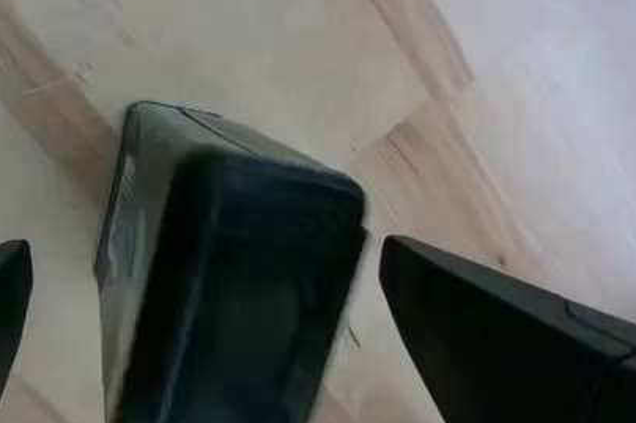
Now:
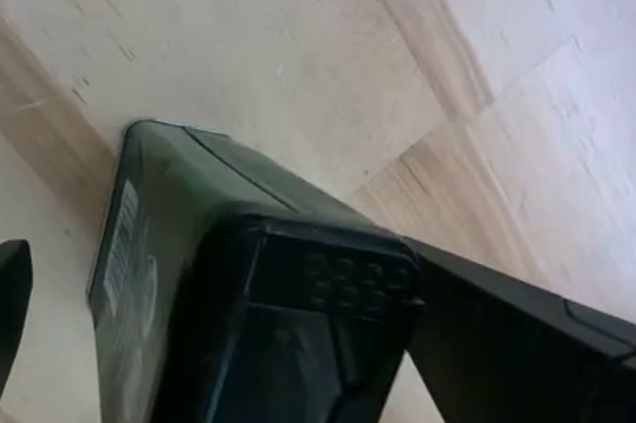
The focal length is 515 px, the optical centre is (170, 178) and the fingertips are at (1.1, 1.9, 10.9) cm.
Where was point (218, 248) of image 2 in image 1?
[187, 187]
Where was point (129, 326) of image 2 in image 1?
[124, 273]
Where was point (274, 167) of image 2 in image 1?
[259, 136]
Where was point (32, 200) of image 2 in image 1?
[42, 177]
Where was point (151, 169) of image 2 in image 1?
[145, 138]
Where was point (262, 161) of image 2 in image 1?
[249, 132]
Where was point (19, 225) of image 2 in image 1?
[30, 200]
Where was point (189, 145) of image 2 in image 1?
[179, 117]
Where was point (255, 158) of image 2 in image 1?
[243, 129]
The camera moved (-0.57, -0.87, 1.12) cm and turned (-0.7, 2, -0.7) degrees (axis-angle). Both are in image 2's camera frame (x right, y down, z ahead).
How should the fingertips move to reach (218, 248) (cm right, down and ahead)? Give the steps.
Match in image 1: (187, 187)
Lens distortion: small
Corrected for the turn = (187, 187) rotated by (0.7, -2, 0.7) degrees = (169, 181)
Parallax in y = 181 - 248 = -67 px
Pixels from centre = 181 - 178 = 3 px
Depth = (focal length · move down - pixels from centre · move ahead) / parallax = (515 · (-0.87) - 3 · 1.12) / (-67) = (-448.05 - 3.36) / (-67) = -451.41 / (-67) = 6.7 cm
Right of the camera = (x - centre x) · depth / focal length = (218 - 170) · 6.7 / 515 = 0.6 cm
Down from the camera = (y - centre y) · depth / focal length = (248 - 178) · 6.7 / 515 = 0.9 cm
Offset = (right, down, depth) - fingertips = (0.6, 0.9, 6.7) - (1.1, 1.9, 10.9) = (-0.5, -1.0, -4.2) cm
Would closing now pinch that exact spot? no
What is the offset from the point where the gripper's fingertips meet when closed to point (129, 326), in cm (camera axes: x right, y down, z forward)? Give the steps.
Match in image 1: (124, 273)
Lens distortion: small
Corrected for the turn = (124, 273) rotated by (0.7, -2, 0.7) degrees = (105, 266)
Parallax in y = 266 - 326 = -60 px
Pixels from centre = 266 - 178 = 88 px
Depth = (focal length · move down - pixels from centre · move ahead) / parallax = (515 · (-0.87) - 88 · 1.12) / (-60) = (-448.05 - 98.56) / (-60) = -546.61 / (-60) = 9.1 cm
Right of the camera = (x - centre x) · depth / focal length = (129 - 170) · 9.1 / 515 = -0.7 cm
Down from the camera = (y - centre y) · depth / focal length = (326 - 178) · 9.1 / 515 = 2.6 cm
Offset = (right, down, depth) - fingertips = (-0.7, 2.6, 9.1) - (1.1, 1.9, 10.9) = (-1.8, 0.7, -1.8) cm
Would closing now pinch that exact spot? yes
